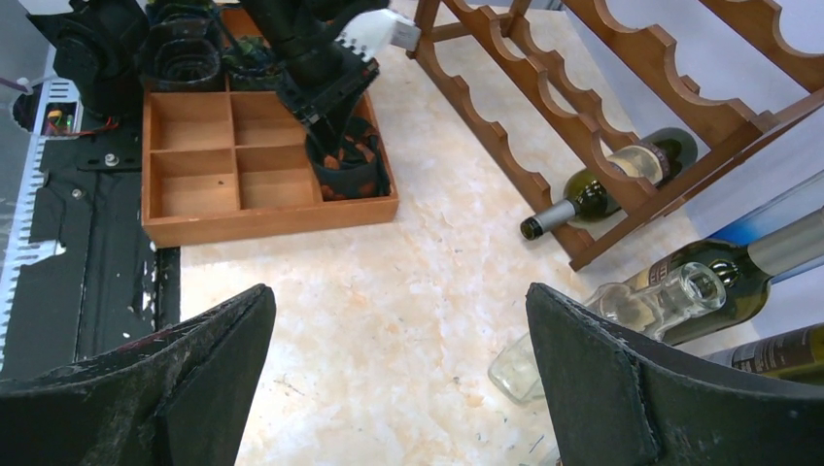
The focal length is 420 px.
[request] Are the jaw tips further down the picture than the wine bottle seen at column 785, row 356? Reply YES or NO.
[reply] NO.
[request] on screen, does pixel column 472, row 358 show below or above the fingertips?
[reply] Pixel column 472, row 358 appears below the fingertips in the picture.
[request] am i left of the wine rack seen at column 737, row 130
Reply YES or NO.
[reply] YES
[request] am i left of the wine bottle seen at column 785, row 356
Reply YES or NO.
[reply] YES
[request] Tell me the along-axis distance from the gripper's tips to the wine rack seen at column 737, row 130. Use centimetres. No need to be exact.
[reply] 20 cm.
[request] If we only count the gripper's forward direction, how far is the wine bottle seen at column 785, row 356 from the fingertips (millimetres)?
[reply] Around 81 mm to go.
